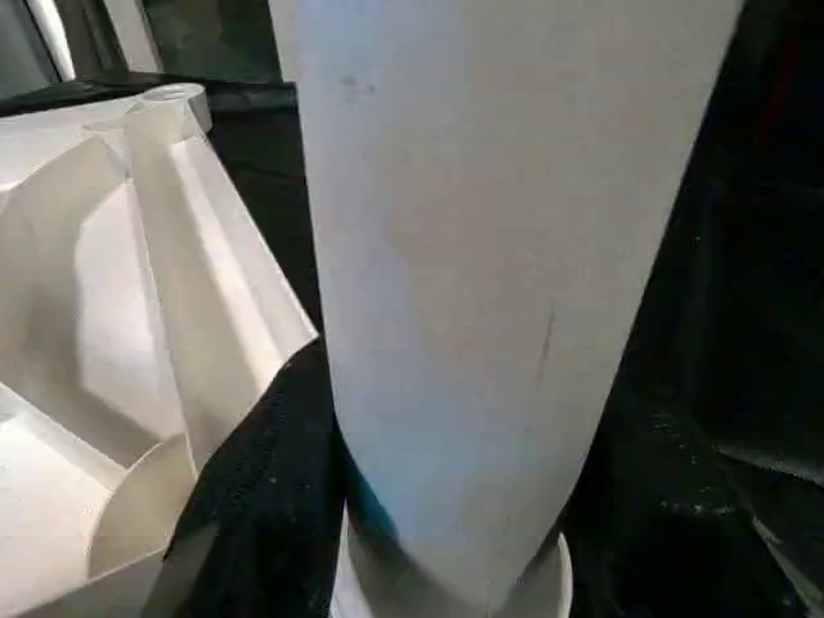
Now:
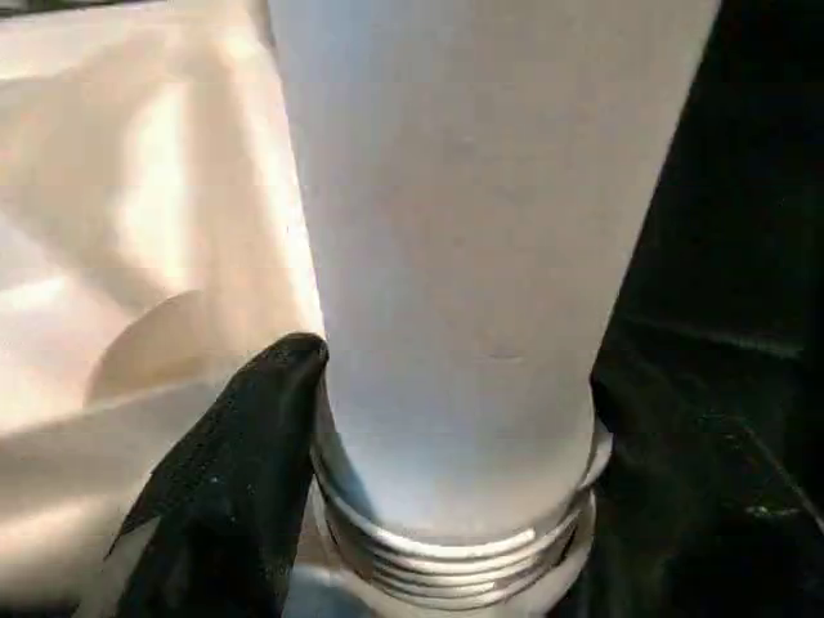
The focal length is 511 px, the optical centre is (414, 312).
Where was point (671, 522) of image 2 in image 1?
on the gripper
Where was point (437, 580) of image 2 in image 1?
out of view
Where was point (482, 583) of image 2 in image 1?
out of view
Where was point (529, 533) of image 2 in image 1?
out of view
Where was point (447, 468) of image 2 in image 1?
out of view
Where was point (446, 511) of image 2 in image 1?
out of view
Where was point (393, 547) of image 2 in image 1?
out of view
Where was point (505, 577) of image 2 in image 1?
out of view
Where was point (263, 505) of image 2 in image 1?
on the gripper
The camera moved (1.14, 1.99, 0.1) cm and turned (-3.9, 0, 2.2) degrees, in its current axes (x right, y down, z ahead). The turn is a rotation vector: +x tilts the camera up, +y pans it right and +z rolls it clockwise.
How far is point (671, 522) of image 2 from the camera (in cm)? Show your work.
Match in image 1: it moves with the camera, so can't triangulate
Estimated depth ~ 6.1 cm
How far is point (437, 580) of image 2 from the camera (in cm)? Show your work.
Match in image 1: out of view, so can't triangulate
Estimated depth ~ 7.5 cm
